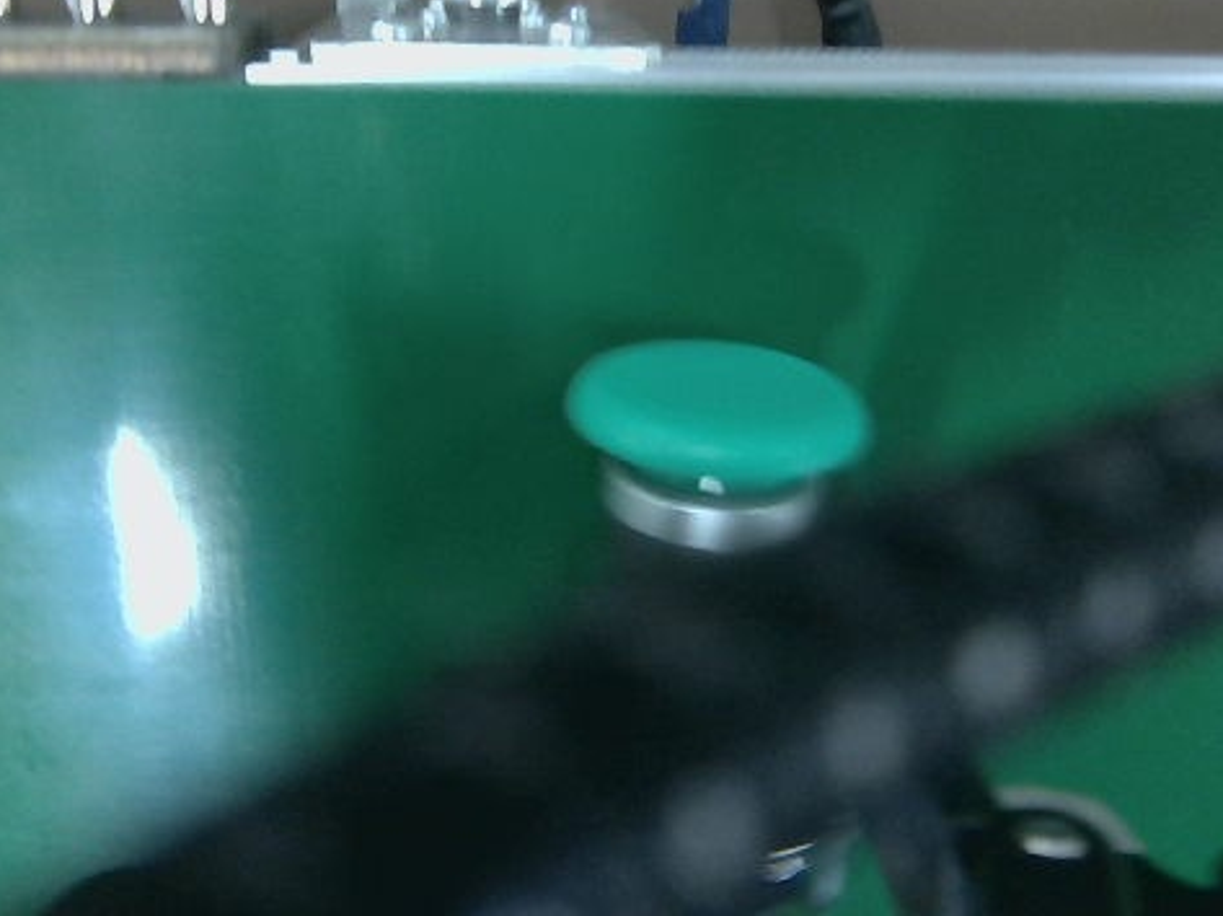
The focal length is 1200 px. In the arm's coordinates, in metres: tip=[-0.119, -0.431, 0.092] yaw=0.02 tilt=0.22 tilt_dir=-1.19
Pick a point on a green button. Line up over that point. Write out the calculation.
Green button: at (743, 417)
Where the gripper would land: (640, 603)
Offset right in the picture ≈ 0.012 m
Offset up in the picture ≈ 0.041 m
Picture right, in the arm's axes = (cos(yaw), sin(yaw)) = (cos(0.02), sin(0.02)) = (1.000, 0.020)
Picture up, in the arm's axes = (-sin(yaw), cos(yaw)) = (-0.020, 1.000)
Move = offset right × picture right + offset up × picture up = 0.012 × (1.000, 0.020) + 0.041 × (-0.020, 1.000) = (0.011, 0.041) m
Goal = tip + move = (-0.119, -0.431) + (0.011, 0.041) = (-0.108, -0.390) m
Distance to move = √(0.011² + 0.041²) = 0.042 m
Lined up before the move (within 0.02 m)? 0.042 ≥ 0.02, so no
